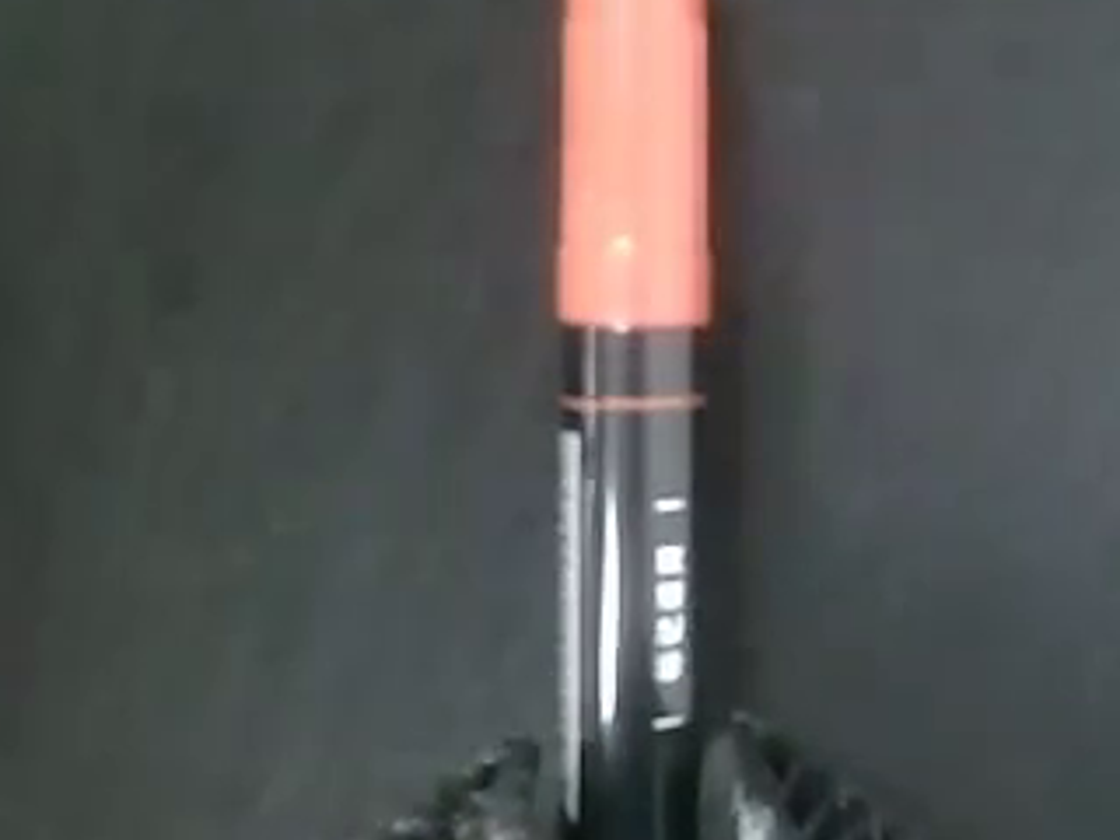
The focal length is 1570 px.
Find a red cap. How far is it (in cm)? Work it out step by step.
Location: (635, 33)
Opposite edges: (565, 120), (705, 120)
Size in the image = 705 - 565 = 140 px
Actual size ~ 1.1 cm
Distance from the camera = focal length * actual size / size in the image = 1570 * 1.1 / 140 = 12.3 cm
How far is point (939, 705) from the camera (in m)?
0.138
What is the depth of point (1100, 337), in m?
0.128
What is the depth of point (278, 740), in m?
0.142
